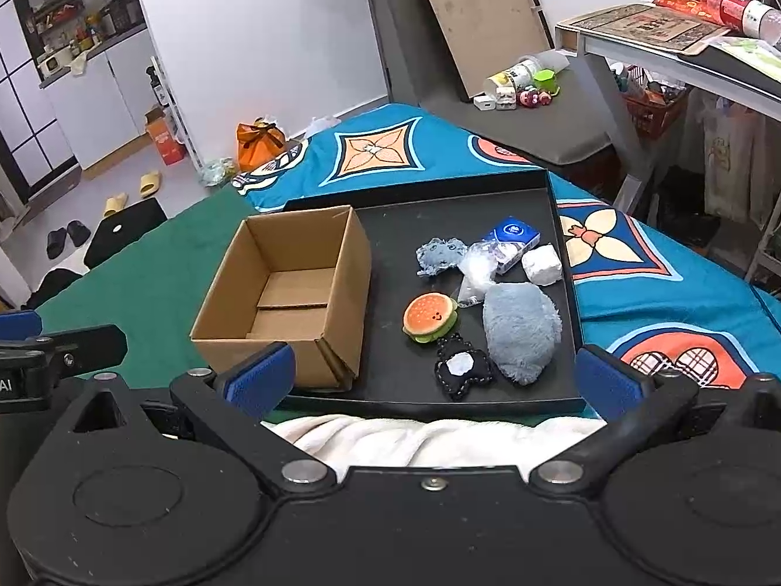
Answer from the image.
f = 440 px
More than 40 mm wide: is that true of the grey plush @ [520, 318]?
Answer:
Yes
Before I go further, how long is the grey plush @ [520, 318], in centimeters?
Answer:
Around 9.5 cm
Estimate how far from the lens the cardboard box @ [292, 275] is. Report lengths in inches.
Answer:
Around 21.7 in
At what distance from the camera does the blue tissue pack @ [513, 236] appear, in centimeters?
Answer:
Around 51.6 cm
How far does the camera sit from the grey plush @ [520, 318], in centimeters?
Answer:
Around 37.1 cm
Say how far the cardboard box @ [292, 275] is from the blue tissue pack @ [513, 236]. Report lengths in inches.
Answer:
Around 11.3 in
